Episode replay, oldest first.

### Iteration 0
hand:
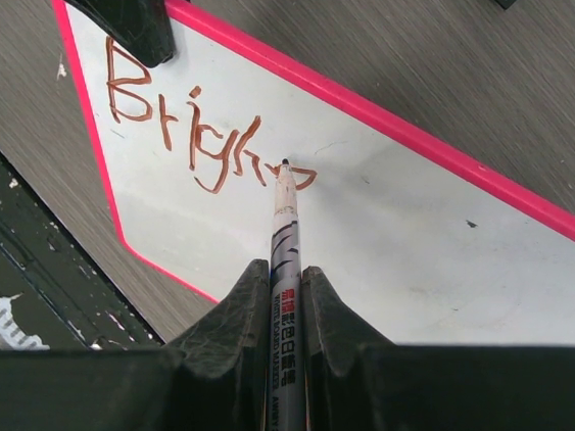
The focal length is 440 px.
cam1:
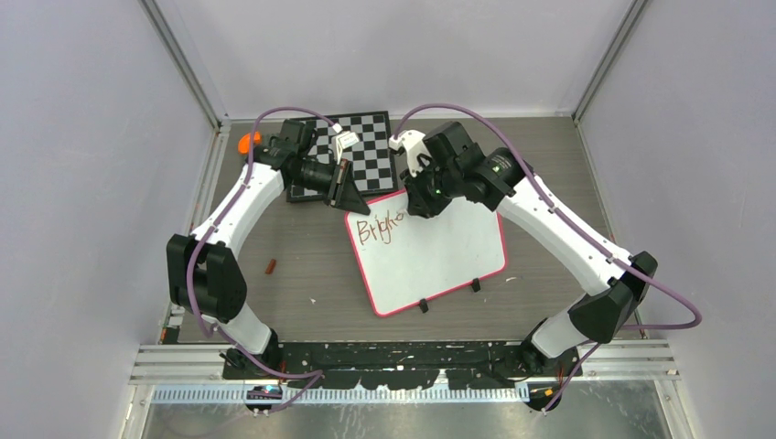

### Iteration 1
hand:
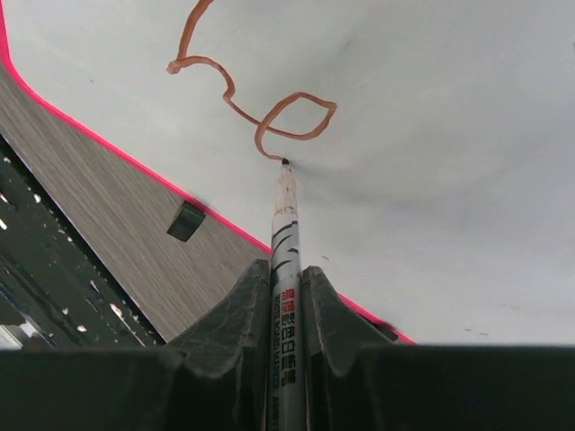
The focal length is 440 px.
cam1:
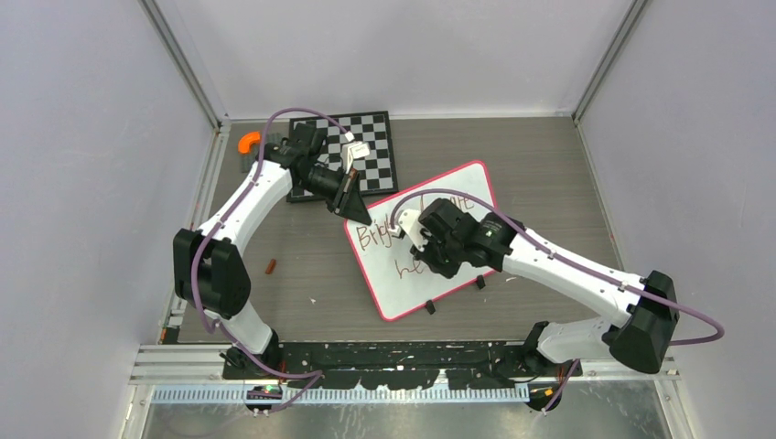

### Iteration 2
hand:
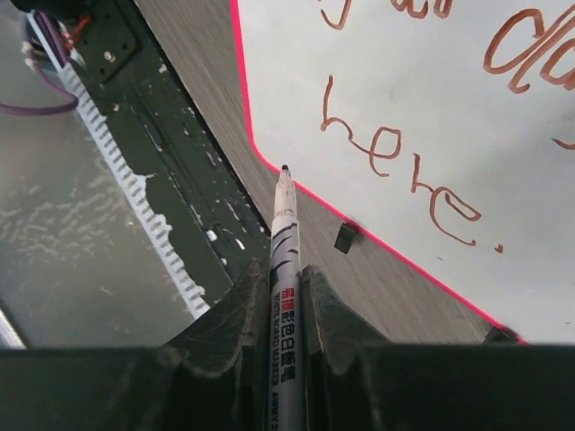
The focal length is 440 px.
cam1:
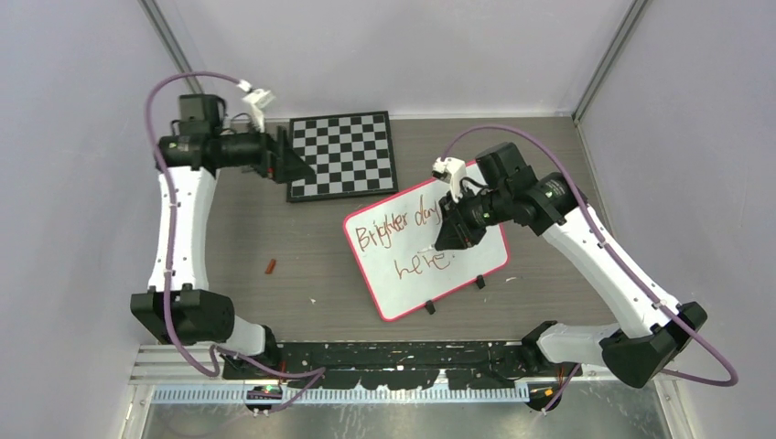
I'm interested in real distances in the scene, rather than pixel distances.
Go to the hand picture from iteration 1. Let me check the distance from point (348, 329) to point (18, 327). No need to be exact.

11 in.

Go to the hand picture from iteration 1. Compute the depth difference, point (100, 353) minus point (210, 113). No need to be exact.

-6 in.

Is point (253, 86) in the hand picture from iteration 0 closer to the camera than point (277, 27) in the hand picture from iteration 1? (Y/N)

N.

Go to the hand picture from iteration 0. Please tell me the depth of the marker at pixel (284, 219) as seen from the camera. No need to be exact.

6 in.

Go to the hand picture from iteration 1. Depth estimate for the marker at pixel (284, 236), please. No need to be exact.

6 in.

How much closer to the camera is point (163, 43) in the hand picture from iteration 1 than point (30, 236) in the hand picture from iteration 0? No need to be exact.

11 in.

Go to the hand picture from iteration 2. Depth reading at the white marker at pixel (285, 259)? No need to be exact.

6 in.

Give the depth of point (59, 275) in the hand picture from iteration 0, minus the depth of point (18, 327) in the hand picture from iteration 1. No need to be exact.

5 in.

